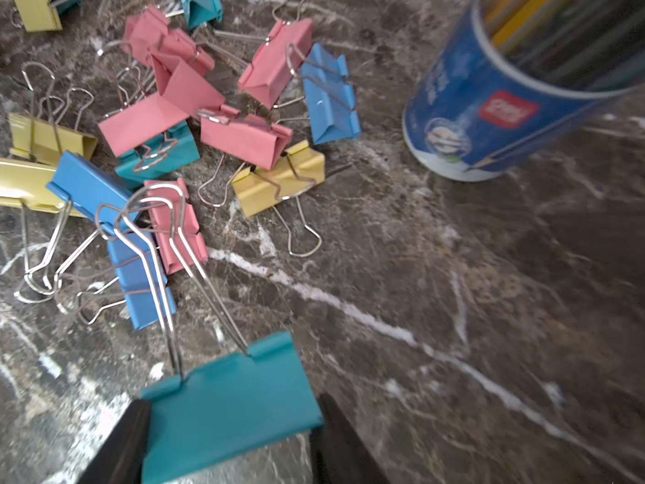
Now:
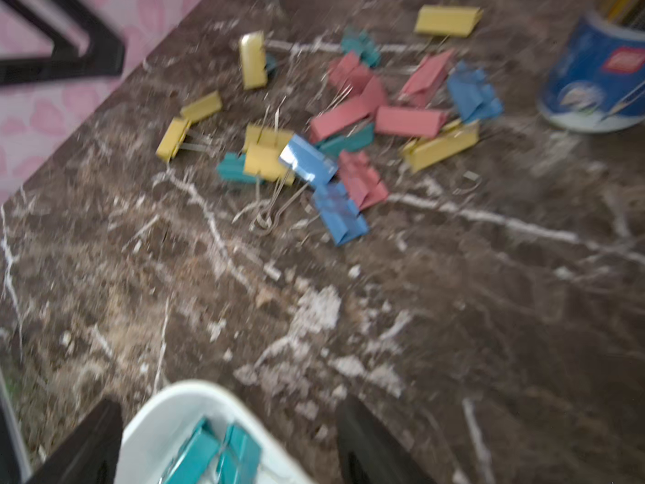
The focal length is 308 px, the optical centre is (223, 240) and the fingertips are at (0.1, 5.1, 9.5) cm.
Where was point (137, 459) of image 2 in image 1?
out of view
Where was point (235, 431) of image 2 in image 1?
out of view
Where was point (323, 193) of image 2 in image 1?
[120, 246]
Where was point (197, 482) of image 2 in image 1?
out of view
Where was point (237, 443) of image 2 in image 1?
out of view
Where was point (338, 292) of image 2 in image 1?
[133, 403]
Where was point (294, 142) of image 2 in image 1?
[71, 161]
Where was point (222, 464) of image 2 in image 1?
out of view
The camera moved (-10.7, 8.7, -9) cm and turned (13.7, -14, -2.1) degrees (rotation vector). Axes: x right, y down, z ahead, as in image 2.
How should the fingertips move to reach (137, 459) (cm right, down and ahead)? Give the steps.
In image 1: out of view, so can't triangulate
Estimated depth: about 20.8 cm
Right of the camera: about -5.8 cm
Down from the camera: about 13.8 cm
From the fingertips = (right, down, depth) - fingertips = (-5.8, 13.8, 20.8) - (0.1, 5.1, 9.5) = (-5.9, 8.7, 11.3) cm
Between the fingers? no
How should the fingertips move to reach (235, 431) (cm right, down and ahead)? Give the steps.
In image 1: out of view, so can't triangulate
Estimated depth: about 22.0 cm
Right of the camera: about 0.9 cm
Down from the camera: about 12.7 cm
From the fingertips = (right, down, depth) - fingertips = (0.9, 12.7, 22.0) - (0.1, 5.1, 9.5) = (0.8, 7.6, 12.5) cm
Between the fingers? no
